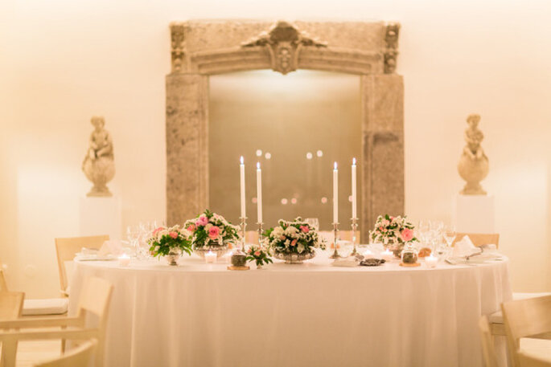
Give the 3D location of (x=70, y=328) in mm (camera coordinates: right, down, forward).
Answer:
(-1105, 780, 3357)

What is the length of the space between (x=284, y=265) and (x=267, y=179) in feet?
13.1

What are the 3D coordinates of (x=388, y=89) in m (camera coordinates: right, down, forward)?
(1.18, -0.99, 6.56)

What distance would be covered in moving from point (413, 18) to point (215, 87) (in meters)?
2.26

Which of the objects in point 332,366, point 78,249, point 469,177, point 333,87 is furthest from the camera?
point 333,87

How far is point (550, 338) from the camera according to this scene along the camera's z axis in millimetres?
2732

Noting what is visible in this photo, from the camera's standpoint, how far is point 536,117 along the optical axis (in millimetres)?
6551

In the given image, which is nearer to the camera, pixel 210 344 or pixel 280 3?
pixel 210 344

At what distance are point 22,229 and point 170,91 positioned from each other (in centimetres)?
210

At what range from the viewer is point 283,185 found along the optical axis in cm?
731

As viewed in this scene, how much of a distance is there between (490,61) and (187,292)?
15.6 feet

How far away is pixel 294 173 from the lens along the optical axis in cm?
729

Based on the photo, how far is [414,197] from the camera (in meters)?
6.63

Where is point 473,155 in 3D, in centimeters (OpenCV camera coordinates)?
(189, -27, 596)

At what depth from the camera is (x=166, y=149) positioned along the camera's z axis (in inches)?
257

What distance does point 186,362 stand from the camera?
122 inches

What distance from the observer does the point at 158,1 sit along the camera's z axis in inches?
255

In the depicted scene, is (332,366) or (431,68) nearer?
(332,366)

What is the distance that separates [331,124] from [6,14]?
12.2 ft

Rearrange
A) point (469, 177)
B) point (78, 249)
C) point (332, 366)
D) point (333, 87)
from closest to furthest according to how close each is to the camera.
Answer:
point (332, 366) < point (78, 249) < point (469, 177) < point (333, 87)

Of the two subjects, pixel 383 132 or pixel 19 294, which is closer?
pixel 19 294

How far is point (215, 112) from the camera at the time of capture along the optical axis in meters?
7.23

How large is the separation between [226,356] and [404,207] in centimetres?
390
